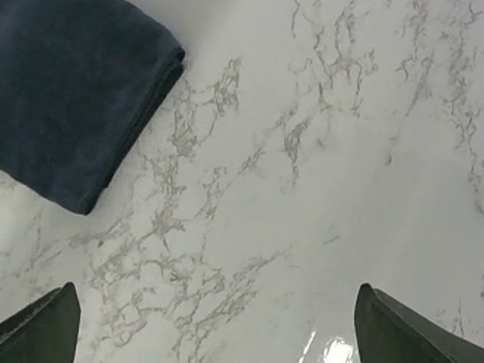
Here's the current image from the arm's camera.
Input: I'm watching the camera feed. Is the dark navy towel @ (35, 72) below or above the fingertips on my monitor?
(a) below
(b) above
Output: b
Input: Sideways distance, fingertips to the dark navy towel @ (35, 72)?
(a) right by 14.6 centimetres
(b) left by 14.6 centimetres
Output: b
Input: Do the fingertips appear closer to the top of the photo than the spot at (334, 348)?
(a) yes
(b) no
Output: a
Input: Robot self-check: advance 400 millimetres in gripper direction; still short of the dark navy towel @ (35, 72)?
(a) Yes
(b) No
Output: b
